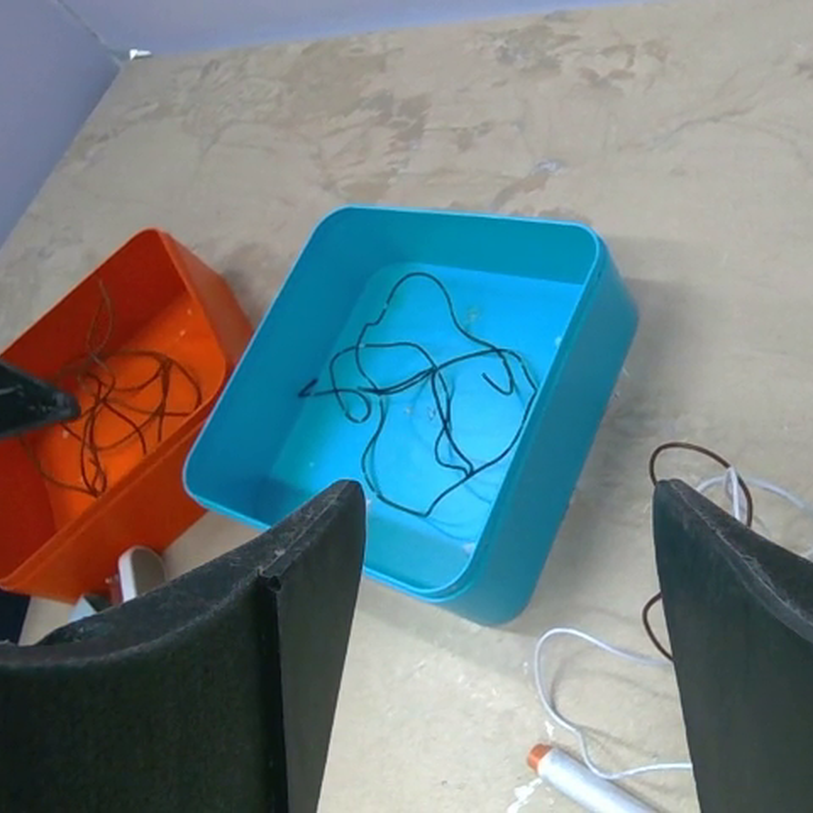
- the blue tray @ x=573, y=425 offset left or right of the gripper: 0.028 m to the right
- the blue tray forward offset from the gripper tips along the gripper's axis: 0.126 m
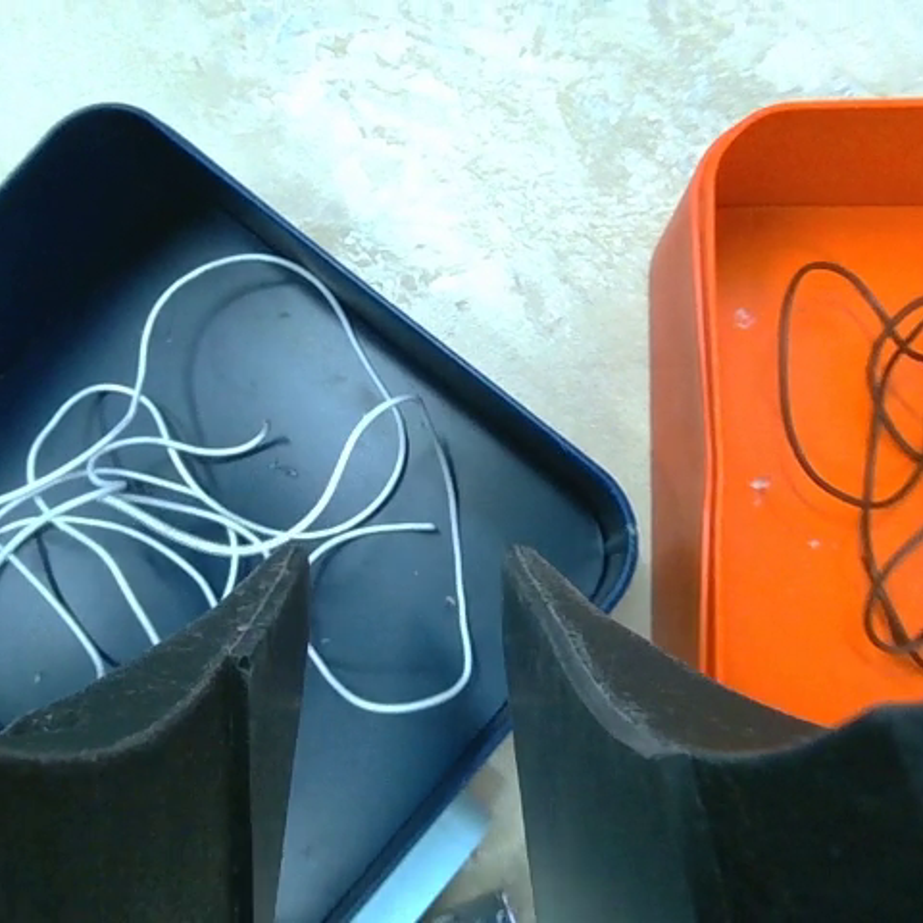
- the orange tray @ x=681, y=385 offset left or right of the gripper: 0.070 m to the right
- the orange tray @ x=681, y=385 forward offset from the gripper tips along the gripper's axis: 0.069 m
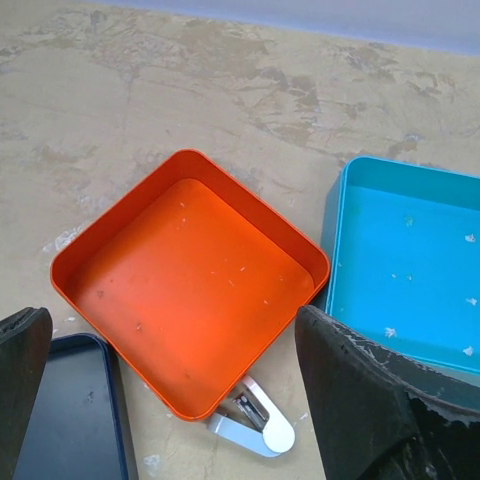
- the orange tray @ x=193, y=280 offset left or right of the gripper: 0.008 m to the right
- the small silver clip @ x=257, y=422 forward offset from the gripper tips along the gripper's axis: 0.049 m
